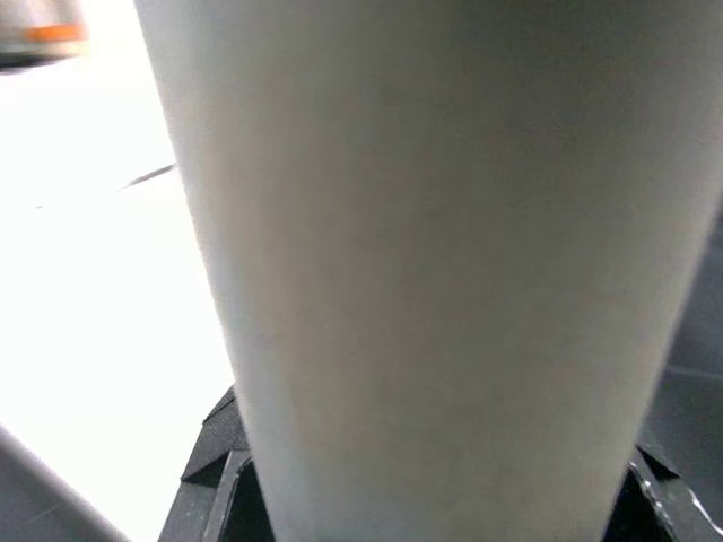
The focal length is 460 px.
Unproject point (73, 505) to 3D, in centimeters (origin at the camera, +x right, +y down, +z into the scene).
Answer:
(-10.6, 8.8, 16.6)

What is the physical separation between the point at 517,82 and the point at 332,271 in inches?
0.85

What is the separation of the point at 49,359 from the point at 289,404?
23.5 cm

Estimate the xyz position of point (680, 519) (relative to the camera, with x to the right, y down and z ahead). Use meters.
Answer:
(0.041, 0.033, 0.059)

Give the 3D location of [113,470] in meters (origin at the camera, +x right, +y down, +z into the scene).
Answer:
(-0.096, 0.079, 0.174)

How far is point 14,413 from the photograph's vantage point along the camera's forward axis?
0.202 m

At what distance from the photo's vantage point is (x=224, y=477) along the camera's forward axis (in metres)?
0.061

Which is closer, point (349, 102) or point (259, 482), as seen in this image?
point (349, 102)

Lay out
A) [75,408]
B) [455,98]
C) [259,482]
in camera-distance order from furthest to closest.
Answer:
[75,408], [259,482], [455,98]

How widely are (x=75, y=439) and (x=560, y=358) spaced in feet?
0.687

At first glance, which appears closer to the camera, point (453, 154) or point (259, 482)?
point (453, 154)

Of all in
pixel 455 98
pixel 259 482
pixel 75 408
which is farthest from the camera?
pixel 75 408

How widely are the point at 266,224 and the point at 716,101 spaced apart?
0.129 ft

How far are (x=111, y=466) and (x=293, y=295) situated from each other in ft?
0.581

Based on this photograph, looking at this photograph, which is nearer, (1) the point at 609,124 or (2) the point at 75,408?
(1) the point at 609,124

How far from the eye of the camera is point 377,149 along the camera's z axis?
0.036 meters

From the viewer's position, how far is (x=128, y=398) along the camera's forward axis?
203 mm

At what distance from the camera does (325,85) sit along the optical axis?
0.035 meters

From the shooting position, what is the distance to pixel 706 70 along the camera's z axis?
0.116ft

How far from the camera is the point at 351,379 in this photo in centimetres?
4.7

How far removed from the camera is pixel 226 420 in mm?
69

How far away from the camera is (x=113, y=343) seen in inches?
9.21
